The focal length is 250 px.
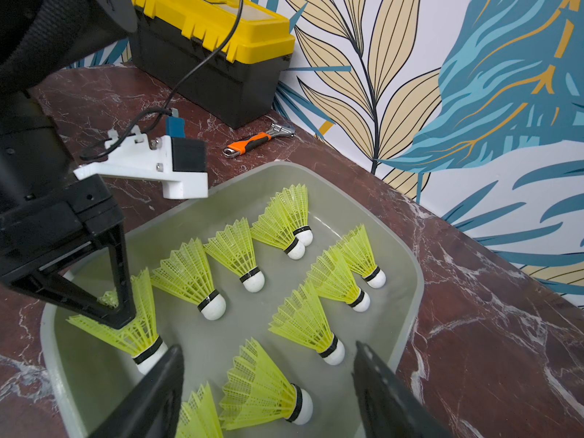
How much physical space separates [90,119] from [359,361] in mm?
537

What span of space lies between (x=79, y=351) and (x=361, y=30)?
61.0 centimetres

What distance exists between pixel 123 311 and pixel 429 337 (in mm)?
357

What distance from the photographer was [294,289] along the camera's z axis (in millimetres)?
317

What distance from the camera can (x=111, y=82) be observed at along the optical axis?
0.494m

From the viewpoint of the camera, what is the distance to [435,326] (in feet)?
1.173

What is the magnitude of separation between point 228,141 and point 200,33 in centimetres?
17.4

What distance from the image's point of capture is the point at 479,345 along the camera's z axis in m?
0.360

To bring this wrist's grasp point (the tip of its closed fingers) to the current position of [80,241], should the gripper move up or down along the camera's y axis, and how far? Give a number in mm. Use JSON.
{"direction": "up", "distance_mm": 37}

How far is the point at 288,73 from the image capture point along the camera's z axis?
59.3 centimetres

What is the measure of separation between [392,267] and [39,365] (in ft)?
1.297

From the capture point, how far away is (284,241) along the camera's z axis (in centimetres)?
33.1

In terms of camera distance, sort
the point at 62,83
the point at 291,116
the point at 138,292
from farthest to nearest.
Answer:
the point at 291,116
the point at 62,83
the point at 138,292

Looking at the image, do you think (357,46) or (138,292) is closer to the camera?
(138,292)

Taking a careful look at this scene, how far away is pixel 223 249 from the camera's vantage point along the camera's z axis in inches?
11.00

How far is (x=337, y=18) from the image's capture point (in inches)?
19.44

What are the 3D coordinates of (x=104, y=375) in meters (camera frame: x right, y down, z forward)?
(-0.163, 0.127, 0.199)

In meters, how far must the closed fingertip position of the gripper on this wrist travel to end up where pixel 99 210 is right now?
0.117

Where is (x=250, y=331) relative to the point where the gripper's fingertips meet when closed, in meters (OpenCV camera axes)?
(-0.038, 0.066, 0.175)

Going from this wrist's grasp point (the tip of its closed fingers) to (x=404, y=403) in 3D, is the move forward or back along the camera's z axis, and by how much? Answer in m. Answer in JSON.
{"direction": "back", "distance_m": 0.026}

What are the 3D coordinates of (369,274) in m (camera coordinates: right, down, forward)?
(0.102, 0.070, 0.347)

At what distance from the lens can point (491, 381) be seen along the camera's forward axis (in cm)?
33.2

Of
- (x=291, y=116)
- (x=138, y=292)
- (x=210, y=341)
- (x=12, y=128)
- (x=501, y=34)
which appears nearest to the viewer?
(x=12, y=128)

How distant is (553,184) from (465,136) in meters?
0.147

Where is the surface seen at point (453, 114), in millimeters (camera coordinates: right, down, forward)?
(288, -175, 473)

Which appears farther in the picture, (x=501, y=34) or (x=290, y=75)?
(x=290, y=75)

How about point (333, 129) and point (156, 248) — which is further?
point (333, 129)
